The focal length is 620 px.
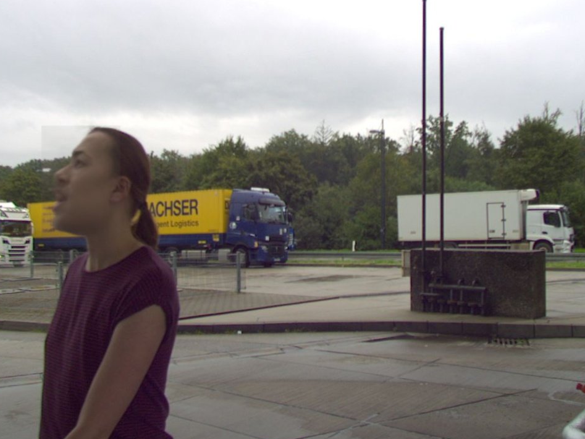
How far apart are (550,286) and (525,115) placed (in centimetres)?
3920

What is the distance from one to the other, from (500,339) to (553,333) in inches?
29.3

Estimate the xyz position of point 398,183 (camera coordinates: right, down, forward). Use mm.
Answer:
(8367, -2757, 48650)

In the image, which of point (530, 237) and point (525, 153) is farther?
point (525, 153)

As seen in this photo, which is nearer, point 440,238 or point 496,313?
point 496,313

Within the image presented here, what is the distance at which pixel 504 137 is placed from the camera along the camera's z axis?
4540cm

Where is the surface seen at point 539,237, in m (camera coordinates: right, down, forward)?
(14.00, 0.97, 34.98)

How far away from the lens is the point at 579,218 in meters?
40.1

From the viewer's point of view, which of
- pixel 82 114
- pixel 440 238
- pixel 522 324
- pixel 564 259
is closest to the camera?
pixel 82 114

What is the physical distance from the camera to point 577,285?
714 inches

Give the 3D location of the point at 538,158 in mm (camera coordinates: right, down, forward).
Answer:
(16878, -4060, 42568)

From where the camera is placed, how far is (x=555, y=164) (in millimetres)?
42348

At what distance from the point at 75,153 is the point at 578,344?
837cm

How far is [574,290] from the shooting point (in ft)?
54.3

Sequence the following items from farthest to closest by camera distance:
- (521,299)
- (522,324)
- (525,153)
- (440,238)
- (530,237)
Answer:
(525,153) > (440,238) > (530,237) > (521,299) > (522,324)

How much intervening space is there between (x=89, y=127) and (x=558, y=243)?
36613mm

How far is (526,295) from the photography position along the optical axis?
956 centimetres

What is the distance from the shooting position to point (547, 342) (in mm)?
8641

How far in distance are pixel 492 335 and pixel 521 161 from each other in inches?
1471

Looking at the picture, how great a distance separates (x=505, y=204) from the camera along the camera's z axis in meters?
35.8

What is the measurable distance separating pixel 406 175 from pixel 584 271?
2478cm

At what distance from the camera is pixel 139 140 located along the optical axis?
131cm

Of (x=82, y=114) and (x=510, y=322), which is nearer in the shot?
(x=82, y=114)
